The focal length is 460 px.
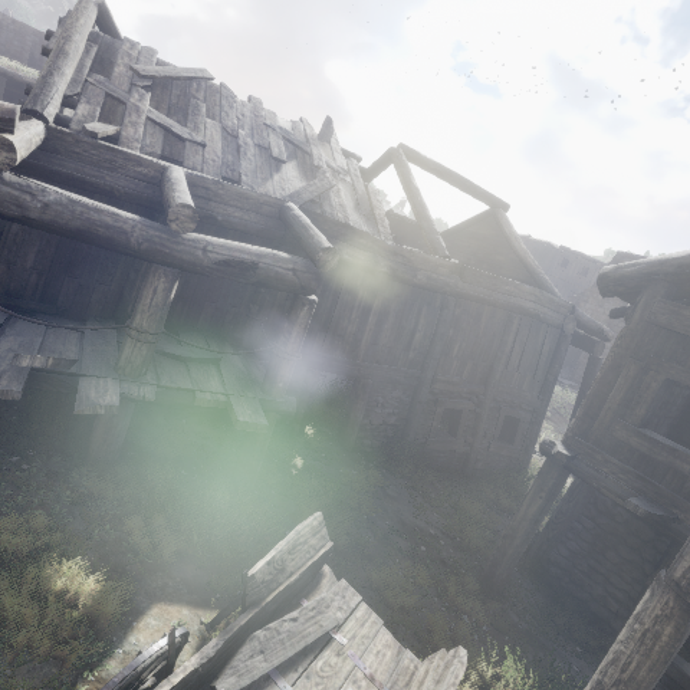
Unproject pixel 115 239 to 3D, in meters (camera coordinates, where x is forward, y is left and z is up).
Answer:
(5.92, 3.05, 1.42)

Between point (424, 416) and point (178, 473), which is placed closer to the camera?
point (178, 473)

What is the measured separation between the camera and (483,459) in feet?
46.3

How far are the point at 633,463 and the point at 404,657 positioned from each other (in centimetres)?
488

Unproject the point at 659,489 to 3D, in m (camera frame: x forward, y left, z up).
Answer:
(7.25, -4.71, -2.13)

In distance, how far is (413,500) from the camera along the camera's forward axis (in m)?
10.9

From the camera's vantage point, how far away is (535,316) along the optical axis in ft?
43.4

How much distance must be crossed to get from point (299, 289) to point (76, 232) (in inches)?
126

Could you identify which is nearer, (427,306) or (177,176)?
(177,176)

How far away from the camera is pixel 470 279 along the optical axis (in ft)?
38.8

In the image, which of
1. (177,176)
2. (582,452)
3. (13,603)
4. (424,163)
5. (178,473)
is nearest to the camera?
(13,603)

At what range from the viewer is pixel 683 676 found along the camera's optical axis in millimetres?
8571

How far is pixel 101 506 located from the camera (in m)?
5.86

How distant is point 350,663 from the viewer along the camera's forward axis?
466 centimetres

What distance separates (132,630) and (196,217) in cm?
485

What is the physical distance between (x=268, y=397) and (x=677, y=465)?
6271mm

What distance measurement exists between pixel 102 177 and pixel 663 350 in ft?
31.3

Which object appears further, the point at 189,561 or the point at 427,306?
the point at 427,306

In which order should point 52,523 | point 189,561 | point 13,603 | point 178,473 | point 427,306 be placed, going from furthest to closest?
point 427,306 → point 178,473 → point 189,561 → point 52,523 → point 13,603

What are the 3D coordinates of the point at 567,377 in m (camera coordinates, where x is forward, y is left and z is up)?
(34.31, -16.15, -2.20)

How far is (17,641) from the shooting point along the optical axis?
3883 mm

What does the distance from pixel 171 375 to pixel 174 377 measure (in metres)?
0.05

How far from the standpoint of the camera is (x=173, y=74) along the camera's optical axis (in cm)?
1023
